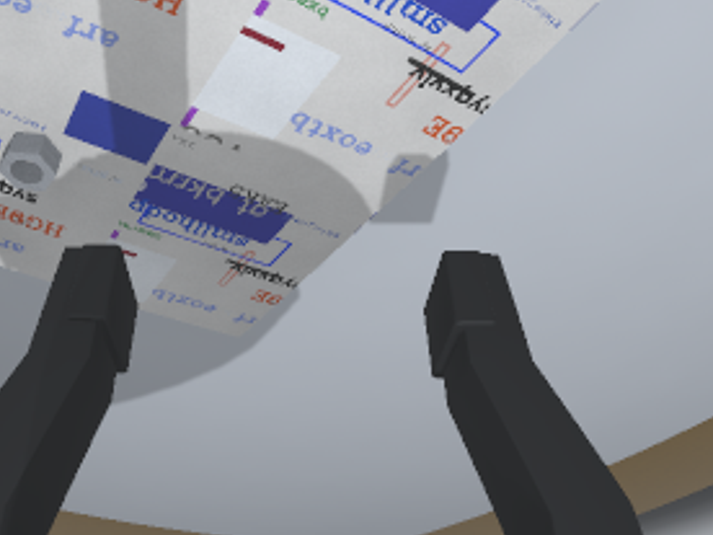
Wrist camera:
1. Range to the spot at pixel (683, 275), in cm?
26.2 cm or so.
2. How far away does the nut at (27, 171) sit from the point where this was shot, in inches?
Its depth is about 5.5 in.
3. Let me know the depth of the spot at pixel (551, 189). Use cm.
Its depth is about 20.6 cm.
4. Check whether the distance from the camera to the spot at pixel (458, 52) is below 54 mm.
No.
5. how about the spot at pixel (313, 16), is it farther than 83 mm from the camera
Yes.
